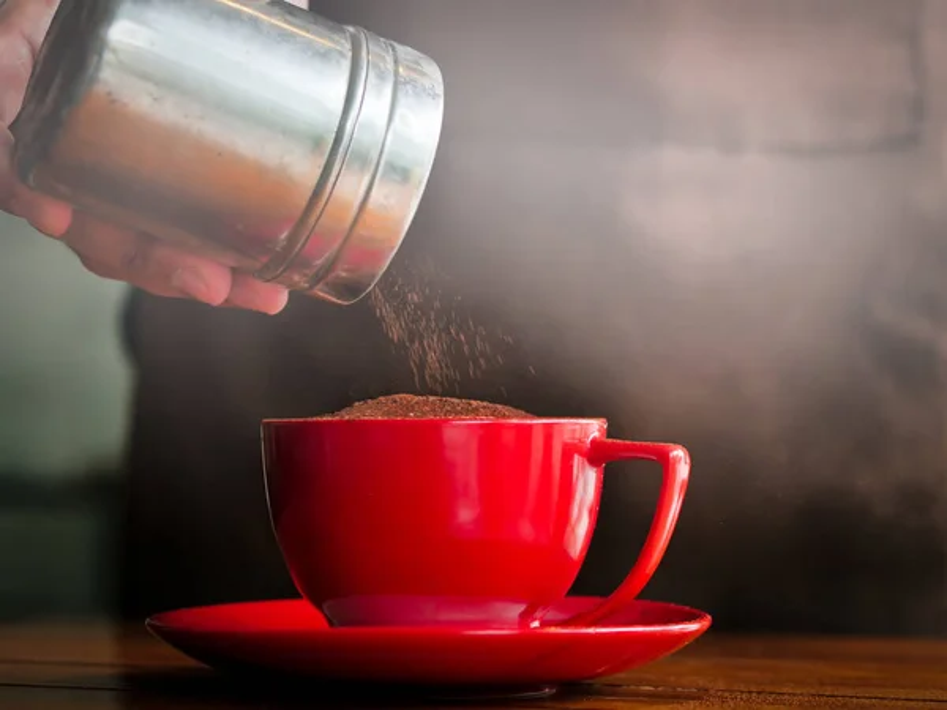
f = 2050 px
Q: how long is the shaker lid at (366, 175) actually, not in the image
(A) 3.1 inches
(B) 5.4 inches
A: A
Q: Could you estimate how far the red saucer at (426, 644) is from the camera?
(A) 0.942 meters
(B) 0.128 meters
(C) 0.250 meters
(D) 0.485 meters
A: D
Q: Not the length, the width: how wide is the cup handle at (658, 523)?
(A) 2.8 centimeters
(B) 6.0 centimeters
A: A
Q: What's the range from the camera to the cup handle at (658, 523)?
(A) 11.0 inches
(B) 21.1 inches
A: B
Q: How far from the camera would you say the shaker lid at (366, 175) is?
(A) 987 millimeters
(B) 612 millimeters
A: B
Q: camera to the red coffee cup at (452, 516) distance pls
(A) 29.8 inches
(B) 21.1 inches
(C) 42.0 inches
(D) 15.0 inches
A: B
